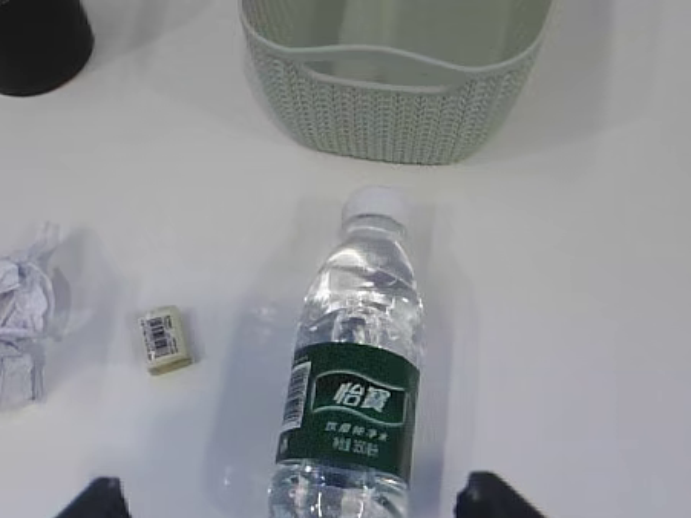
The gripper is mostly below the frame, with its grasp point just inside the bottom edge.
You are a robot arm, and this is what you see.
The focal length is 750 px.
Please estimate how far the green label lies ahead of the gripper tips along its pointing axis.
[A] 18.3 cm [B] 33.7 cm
A
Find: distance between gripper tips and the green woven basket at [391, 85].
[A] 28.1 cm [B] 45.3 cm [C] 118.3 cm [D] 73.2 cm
A
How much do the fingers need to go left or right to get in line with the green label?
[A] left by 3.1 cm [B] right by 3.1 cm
B
